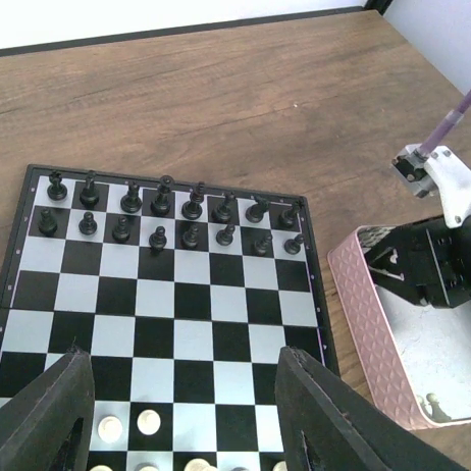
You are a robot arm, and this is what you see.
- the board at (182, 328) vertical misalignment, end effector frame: Down 5 inches.
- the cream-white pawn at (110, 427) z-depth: 11 inches.
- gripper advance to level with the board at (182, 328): 7 inches.
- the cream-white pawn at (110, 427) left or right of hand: Left.
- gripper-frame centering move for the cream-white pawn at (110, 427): Left 2 inches, then down 7 inches.
